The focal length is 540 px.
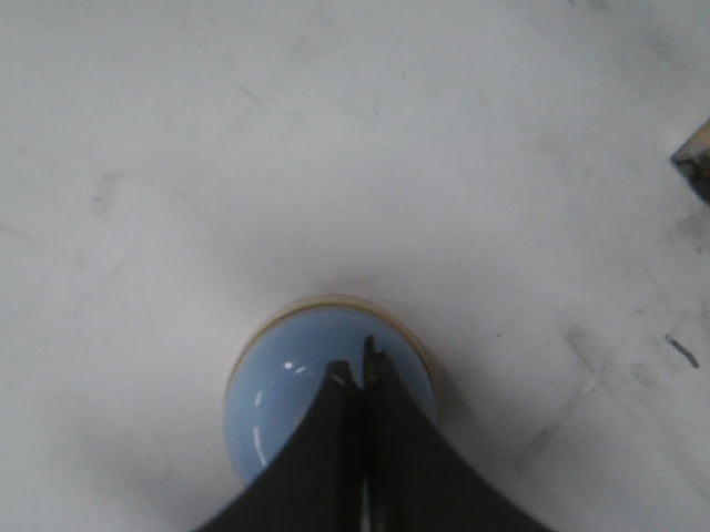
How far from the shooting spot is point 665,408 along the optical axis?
0.582 feet

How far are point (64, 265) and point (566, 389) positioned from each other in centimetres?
16.0

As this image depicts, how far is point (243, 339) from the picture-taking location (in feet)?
0.555

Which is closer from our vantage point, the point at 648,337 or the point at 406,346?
the point at 406,346

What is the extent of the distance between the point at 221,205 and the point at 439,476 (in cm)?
11.9

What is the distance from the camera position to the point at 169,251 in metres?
0.169

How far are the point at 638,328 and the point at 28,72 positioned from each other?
0.677 ft

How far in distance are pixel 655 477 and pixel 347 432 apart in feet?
0.459

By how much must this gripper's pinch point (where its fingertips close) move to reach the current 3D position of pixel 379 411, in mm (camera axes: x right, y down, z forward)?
(2, -6, -26)

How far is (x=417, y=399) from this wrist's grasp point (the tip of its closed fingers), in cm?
2.9

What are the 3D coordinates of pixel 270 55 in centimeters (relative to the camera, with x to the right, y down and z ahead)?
(-2.6, -6.2, 17.2)

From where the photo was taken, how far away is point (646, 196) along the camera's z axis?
17.8 cm

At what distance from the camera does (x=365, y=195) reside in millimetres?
173

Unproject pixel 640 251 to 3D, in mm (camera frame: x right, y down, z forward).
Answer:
(93, -1, 178)

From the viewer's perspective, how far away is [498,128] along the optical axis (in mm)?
176

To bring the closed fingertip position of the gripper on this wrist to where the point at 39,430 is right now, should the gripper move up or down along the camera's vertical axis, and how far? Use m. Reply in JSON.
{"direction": "down", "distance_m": 0.021}

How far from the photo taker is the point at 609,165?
0.178 meters

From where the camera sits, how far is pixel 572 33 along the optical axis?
17.8cm

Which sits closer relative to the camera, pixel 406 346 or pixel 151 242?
pixel 406 346

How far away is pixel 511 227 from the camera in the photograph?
0.175 m

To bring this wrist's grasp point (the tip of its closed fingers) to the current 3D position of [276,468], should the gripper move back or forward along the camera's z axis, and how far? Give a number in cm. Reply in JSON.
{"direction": "back", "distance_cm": 4.1}

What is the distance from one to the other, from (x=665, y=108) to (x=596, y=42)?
0.031 metres

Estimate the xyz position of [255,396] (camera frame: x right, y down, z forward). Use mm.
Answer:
(-24, 36, 137)

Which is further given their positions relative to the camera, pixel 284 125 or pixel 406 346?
pixel 284 125

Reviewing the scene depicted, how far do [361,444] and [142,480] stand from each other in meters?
0.099
